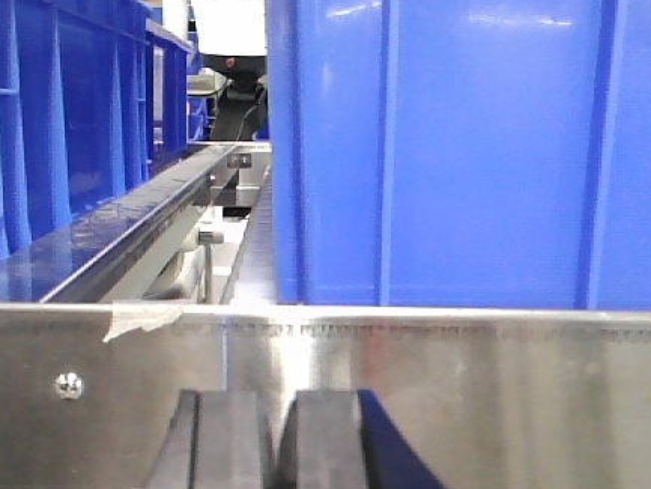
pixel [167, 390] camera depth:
0.242 m.
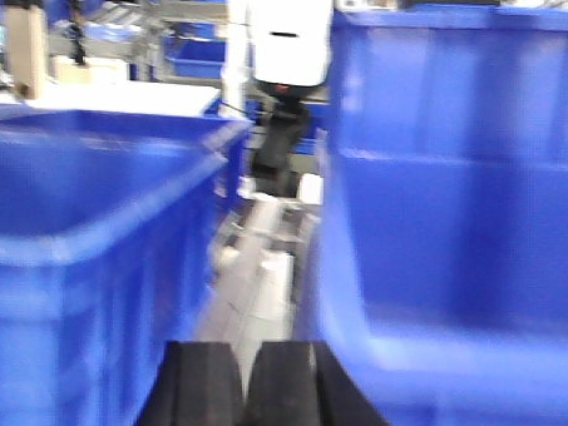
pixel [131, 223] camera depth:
0.341 m.
